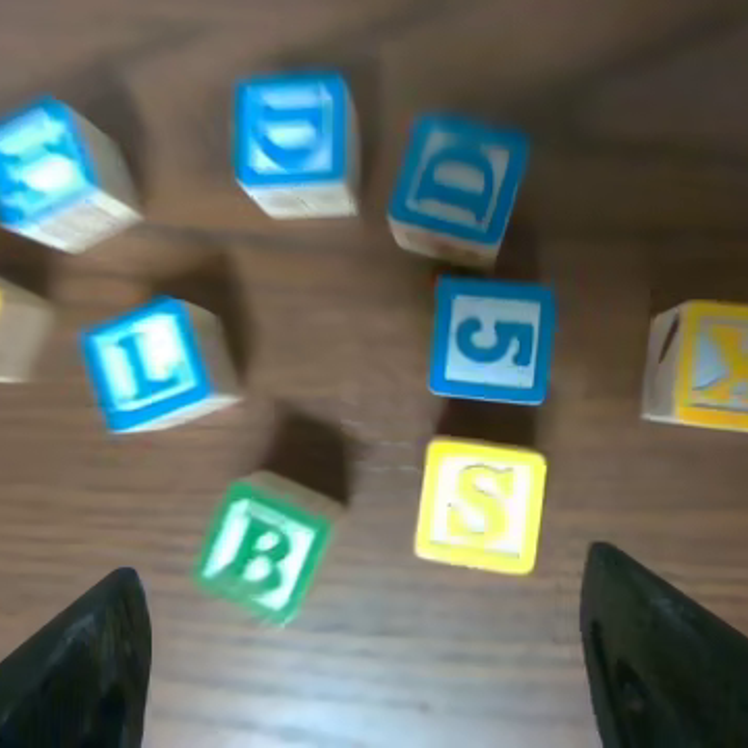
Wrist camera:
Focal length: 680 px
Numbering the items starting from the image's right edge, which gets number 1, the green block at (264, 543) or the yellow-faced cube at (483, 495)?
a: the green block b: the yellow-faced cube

b

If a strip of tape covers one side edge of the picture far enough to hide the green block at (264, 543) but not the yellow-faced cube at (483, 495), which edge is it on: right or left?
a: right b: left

b

